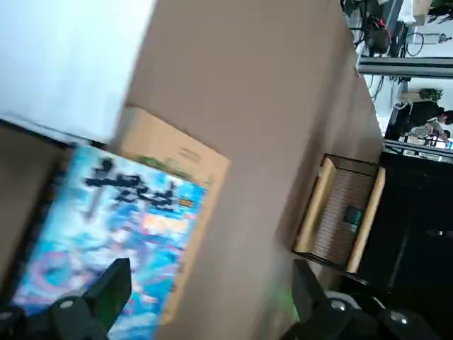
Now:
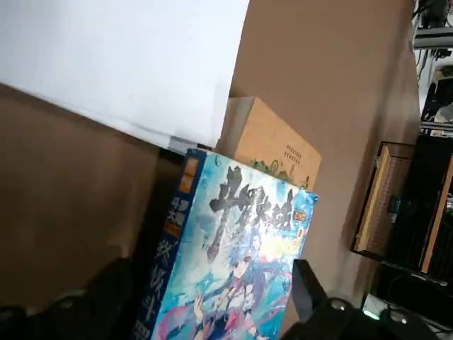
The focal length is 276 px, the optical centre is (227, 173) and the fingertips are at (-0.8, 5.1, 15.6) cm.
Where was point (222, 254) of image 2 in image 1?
[99, 220]
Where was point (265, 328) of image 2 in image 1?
[151, 289]
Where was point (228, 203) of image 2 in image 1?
[104, 183]
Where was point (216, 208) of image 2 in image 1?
[91, 185]
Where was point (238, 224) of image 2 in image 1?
[115, 200]
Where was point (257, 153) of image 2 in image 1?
[146, 150]
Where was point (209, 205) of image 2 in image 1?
[84, 182]
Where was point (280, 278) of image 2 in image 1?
[165, 250]
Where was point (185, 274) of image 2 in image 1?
[60, 229]
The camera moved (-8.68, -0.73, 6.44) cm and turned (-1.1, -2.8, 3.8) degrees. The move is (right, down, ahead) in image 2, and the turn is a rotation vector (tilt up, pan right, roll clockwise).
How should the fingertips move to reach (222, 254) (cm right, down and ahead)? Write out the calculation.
In image 1: (99, 220)
Lens distortion: small
Without the rotation = (99, 220) rotated by (1.1, 2.8, -3.8) degrees = (119, 221)
Parallax in x = 119 − 222 = -103 px
Pixels from centre = 119 − 227 = -108 px
Depth = (focal length × move right − pixels from centre × move ahead) ÷ parallax = (276 × (-8.68) − (-108) × 6.44) ÷ (-103) = (-2395.68 − (-695.52)) ÷ (-103) = -1700.16 ÷ (-103) = 16.5 cm
Right of the camera = (x − centre x) × depth ÷ focal length = (222 − 227) × 16.5 ÷ 276 = -0.3 cm
Down from the camera = (y − centre y) × depth ÷ focal length = (254 − 173) × 16.5 ÷ 276 = 4.8 cm
From the fingertips = (right, down, depth) − fingertips = (-0.3, 4.8, 16.5) − (-0.8, 5.1, 15.6) = (0.5, -0.3, 0.9) cm
Would closing now pinch that exact spot? maybe
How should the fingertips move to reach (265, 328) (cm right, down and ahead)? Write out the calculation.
In image 1: (151, 289)
Lens distortion: small
Without the rotation = (151, 289) rotated by (1.1, 2.8, -3.8) degrees = (173, 286)
Parallax in x = 173 − 265 = -92 px
Pixels from centre = 173 − 227 = -54 px
Depth = (focal length × move right − pixels from centre × move ahead) ÷ parallax = (276 × (-8.68) − (-54) × 6.44) ÷ (-92) = (-2395.68 − (-347.76)) ÷ (-92) = -2047.92 ÷ (-92) = 22.3 cm
Right of the camera = (x − centre x) × depth ÷ focal length = (265 − 227) × 22.3 ÷ 276 = 3.1 cm
Down from the camera = (y − centre y) × depth ÷ focal length = (328 − 173) × 22.3 ÷ 276 = 12.5 cm
From the fingertips = (right, down, depth) − fingertips = (3.1, 12.5, 22.3) − (-0.8, 5.1, 15.6) = (3.9, 7.4, 6.7) cm
Would closing now pinch that exact spot? no
